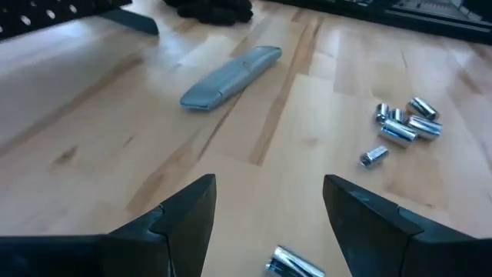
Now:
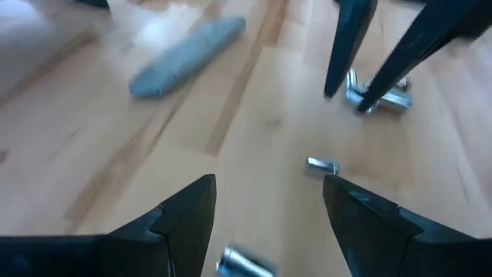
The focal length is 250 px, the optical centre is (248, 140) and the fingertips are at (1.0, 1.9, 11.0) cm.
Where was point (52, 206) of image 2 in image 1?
[115, 198]
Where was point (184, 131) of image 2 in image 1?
[229, 142]
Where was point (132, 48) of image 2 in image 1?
[180, 68]
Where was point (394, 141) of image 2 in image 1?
[426, 166]
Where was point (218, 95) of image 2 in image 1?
[258, 113]
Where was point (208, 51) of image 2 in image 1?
[249, 74]
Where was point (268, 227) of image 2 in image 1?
[312, 233]
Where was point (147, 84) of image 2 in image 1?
[195, 98]
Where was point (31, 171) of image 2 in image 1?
[96, 167]
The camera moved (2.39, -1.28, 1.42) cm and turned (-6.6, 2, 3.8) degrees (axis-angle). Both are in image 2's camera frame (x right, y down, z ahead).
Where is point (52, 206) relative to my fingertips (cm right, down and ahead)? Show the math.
In image 1: (115, 198)
Lens distortion: small
With the camera's turn undone = (115, 198) rotated by (6.6, -2, -3.8) degrees = (110, 178)
Disparity in x = 110 - 52 = 58 px
Pixels from centre = 110 - 248 = -138 px
Depth = (focal length * move right - pixels from centre * move ahead) / disparity = (250 * 2.39 - (-138) * 1.42) / 58 = (597.5 - (-195.96)) / 58 = 793.46 / 58 = 13.7 cm
Right of the camera ~ -10.9 cm
Down from the camera ~ 3.7 cm
Offset = (right, down, depth) - fingertips = (-10.9, 3.7, 13.7) - (1.0, 1.9, 11.0) = (-11.9, 1.8, 2.7) cm
Is that point where the fingertips would close? no
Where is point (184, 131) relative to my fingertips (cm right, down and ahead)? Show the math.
In image 1: (229, 142)
Lens distortion: small
With the camera's turn undone = (229, 142) rotated by (6.6, -2, -3.8) degrees = (219, 115)
Disparity in x = 219 - 184 = 35 px
Pixels from centre = 219 - 248 = -29 px
Depth = (focal length * move right - pixels from centre * move ahead) / disparity = (250 * 2.39 - (-29) * 1.42) / 35 = (597.5 - (-41.18)) / 35 = 638.68 / 35 = 18.2 cm
Right of the camera = (x - centre x) * depth / focal length = (184 - 248) * 18.2 / 250 = -4.7 cm
Down from the camera = (y - centre y) * depth / focal length = (131 - 140) * 18.2 / 250 = -0.7 cm
Offset = (right, down, depth) - fingertips = (-4.7, -0.7, 18.2) - (1.0, 1.9, 11.0) = (-5.7, -2.6, 7.2) cm
Is that point where the fingertips would close? no
